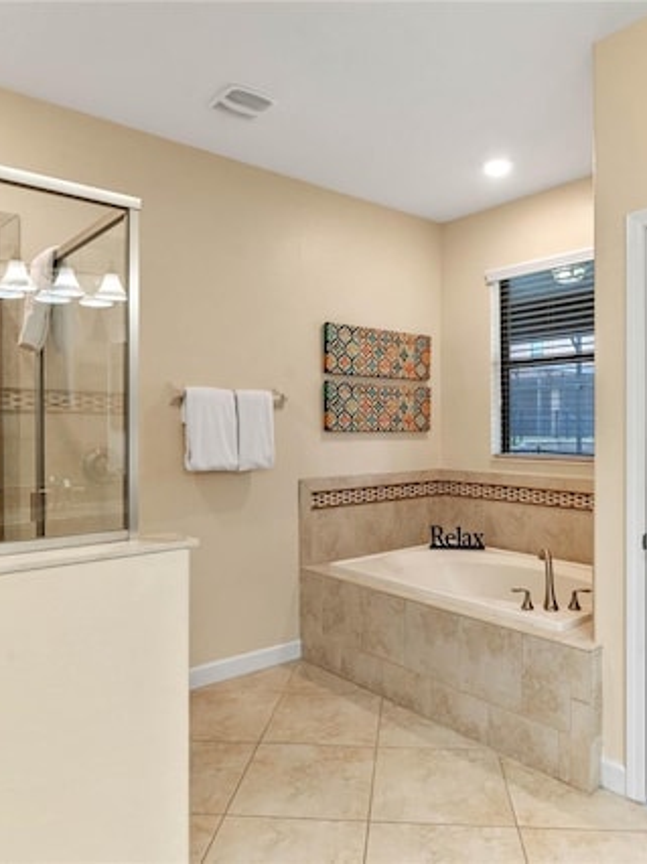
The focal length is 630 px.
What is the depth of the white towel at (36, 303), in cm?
195.2
